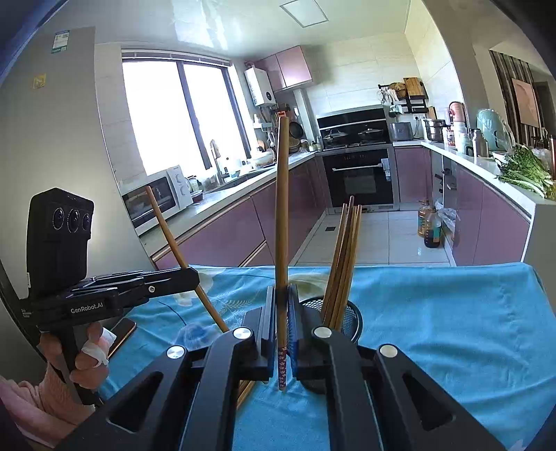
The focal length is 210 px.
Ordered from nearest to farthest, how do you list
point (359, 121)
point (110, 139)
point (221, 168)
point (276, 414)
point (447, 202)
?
point (276, 414), point (110, 139), point (447, 202), point (221, 168), point (359, 121)

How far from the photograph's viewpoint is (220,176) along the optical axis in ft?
5.341

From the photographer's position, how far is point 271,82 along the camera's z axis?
2.198 metres

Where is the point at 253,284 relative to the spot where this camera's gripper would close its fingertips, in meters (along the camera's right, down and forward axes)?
(-0.054, 0.054, 0.301)

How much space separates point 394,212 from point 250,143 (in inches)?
71.59

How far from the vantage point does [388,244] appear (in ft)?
5.501

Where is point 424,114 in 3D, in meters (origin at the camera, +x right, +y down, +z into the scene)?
(1.760, -1.534, 1.812)

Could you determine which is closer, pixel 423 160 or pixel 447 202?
pixel 447 202

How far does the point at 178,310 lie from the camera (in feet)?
1.390

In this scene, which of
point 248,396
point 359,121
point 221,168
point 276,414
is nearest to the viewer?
point 276,414

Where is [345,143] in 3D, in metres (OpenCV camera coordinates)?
(0.759, -1.106, 2.180)

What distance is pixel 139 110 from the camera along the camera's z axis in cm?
109.7

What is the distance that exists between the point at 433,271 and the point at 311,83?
2.761 metres

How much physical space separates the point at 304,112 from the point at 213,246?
2.374 metres

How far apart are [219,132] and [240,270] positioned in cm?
194.7

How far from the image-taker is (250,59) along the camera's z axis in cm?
196.0

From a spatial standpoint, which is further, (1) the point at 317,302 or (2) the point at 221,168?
(2) the point at 221,168

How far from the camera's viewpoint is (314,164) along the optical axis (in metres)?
2.270

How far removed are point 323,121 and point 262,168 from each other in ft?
3.846

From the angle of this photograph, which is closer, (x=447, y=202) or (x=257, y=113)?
(x=447, y=202)

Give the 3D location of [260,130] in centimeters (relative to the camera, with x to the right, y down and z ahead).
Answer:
(-21.6, -127.6, 223.2)

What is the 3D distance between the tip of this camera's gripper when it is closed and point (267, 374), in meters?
0.064

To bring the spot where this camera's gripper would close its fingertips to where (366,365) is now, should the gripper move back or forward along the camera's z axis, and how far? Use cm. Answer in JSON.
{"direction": "back", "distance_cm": 6.7}

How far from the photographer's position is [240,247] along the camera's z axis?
113.5 cm

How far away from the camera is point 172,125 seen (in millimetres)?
1392

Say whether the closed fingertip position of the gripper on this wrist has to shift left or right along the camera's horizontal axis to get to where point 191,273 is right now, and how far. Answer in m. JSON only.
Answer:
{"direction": "left", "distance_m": 0.070}

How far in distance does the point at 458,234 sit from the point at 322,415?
55.15 inches
